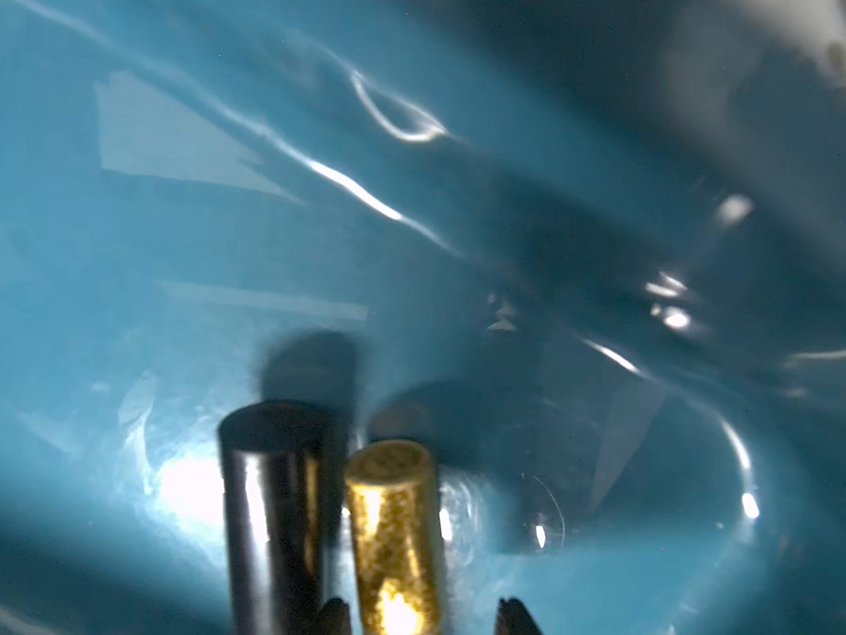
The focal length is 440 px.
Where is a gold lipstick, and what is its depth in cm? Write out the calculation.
Location: (389, 475)
Edge pixels: (359, 602), (438, 595)
Apparent span = √((438 - 359)² + (602 - 595)²) = 79 px
Actual span ≈ 1.6 cm
Distance = focal length × actual span / apparent span = 440 × 1.6 / 79 = 8.9 cm
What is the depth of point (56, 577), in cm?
10.7
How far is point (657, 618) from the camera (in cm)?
10.8
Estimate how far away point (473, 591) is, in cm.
10.7
